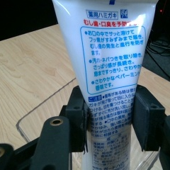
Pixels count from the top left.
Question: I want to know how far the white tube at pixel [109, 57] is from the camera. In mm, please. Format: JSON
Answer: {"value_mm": 73}

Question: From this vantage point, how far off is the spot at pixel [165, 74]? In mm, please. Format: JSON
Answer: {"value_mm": 1409}

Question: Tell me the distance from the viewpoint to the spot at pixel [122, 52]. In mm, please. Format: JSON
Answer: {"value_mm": 74}

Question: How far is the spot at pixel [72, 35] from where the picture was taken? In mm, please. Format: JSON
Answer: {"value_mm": 70}

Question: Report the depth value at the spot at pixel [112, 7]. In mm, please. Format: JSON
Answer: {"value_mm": 67}

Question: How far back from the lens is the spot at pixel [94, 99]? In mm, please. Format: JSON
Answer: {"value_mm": 78}

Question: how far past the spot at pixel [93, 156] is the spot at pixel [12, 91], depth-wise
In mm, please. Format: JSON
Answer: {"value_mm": 238}

